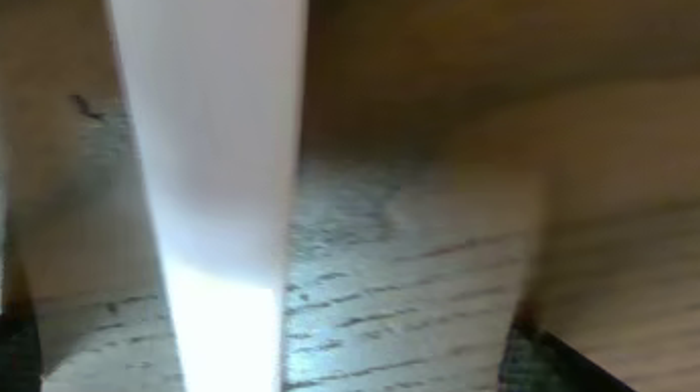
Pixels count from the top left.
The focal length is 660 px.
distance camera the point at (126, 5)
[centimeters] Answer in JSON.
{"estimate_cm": 6.5}

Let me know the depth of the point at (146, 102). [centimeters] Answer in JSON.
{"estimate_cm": 6.9}

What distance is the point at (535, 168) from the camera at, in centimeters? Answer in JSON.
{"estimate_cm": 8.7}

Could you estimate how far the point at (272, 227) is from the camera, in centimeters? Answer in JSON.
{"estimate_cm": 7.9}

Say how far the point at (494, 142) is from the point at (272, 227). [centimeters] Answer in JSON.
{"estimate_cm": 3.0}

